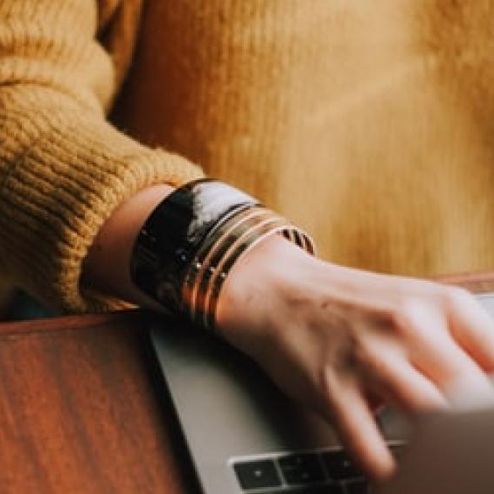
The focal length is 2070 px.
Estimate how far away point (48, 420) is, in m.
0.822
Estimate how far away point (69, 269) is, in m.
0.907
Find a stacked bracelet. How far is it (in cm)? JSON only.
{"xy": [201, 246], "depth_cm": 88.2}
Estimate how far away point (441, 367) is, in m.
0.828
